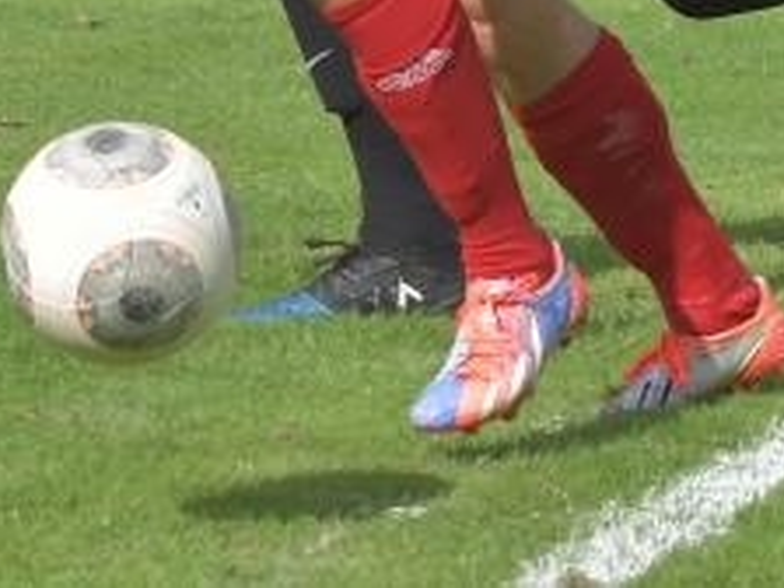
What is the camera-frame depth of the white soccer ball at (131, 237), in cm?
1084.4
